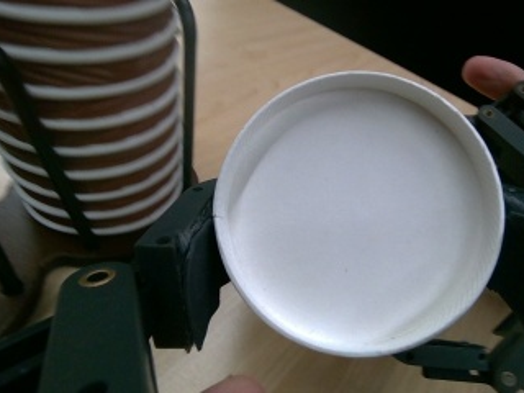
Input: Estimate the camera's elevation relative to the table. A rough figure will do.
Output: The camera is at 19 cm.
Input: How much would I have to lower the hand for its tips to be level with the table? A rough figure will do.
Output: The drop is 11 cm.
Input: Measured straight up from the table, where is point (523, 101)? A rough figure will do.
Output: It's 13 cm up.
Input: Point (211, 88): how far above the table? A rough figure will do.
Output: Its height is 0 cm.
